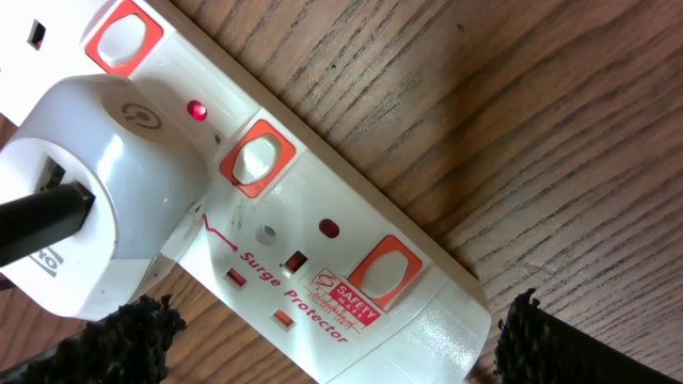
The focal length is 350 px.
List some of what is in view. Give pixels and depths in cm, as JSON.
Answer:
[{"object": "small red lamp", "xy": [197, 110], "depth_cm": 10.6}, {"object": "white plug adapter", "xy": [97, 203], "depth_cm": 7.9}, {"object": "socket", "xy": [321, 245], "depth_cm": 11.2}]

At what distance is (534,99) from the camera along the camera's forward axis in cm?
10.8

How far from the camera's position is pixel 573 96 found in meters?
0.11

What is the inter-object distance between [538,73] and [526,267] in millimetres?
68

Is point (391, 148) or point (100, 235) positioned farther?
point (391, 148)

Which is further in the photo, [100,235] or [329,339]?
[329,339]

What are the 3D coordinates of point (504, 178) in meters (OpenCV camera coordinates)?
(0.056, -0.004, 0.117)

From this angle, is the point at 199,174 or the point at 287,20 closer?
the point at 199,174

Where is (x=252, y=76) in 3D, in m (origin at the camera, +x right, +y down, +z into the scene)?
(-0.031, -0.041, 0.123)

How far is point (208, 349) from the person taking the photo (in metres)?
0.17

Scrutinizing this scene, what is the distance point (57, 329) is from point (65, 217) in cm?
17.0

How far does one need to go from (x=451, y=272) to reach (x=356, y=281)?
0.03 metres

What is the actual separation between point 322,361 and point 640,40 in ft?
0.47

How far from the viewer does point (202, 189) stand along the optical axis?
0.09 meters

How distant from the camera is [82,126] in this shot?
0.254 ft

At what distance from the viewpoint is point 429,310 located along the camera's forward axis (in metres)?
0.11

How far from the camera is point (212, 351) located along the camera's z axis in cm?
17.5

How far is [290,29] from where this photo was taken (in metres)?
0.12
